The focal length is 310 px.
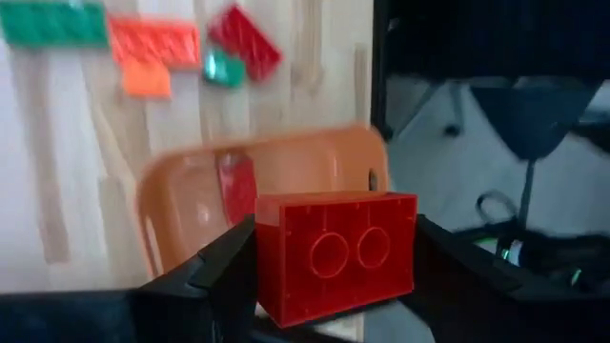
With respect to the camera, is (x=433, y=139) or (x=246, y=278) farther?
(x=433, y=139)

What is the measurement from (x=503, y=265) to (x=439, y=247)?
1.5 cm

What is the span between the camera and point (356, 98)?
34.5cm

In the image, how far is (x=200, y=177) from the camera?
0.292 metres

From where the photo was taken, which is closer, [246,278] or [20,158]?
[246,278]

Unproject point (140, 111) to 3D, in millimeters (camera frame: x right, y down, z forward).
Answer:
(-144, -54, 265)

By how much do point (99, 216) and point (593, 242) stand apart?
0.599 metres

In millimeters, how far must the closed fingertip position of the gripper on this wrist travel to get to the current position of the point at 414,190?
1454

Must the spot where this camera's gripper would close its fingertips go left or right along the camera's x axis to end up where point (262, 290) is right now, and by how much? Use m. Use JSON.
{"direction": "left", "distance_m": 0.023}

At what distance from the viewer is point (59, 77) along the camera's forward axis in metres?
0.238

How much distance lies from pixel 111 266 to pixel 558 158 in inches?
87.67

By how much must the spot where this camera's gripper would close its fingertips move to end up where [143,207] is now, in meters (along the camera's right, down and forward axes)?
(-0.127, 0.004, 0.110)

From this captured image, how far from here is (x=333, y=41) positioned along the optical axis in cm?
32.2

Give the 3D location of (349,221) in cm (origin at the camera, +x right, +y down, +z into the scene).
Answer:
(1.2, 1.3, 8.8)

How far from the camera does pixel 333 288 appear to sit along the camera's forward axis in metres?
0.087

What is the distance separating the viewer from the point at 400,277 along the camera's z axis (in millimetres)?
95

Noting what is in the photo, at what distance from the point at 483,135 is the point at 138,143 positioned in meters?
1.700

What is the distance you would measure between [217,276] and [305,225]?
0.027m

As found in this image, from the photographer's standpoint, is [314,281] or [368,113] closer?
[314,281]

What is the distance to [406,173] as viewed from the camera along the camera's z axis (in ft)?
4.713

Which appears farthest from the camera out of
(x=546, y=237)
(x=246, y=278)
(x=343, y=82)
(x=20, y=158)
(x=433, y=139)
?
(x=433, y=139)

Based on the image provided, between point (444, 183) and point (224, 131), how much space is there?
1471 millimetres

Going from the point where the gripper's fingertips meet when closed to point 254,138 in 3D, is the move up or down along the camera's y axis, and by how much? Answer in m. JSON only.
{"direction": "up", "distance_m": 0.055}

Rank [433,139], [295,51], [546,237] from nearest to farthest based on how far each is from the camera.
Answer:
[295,51]
[546,237]
[433,139]

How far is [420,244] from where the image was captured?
90 mm

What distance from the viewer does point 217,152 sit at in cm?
29.4

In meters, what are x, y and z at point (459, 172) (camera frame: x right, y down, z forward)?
(0.779, -0.009, 1.574)
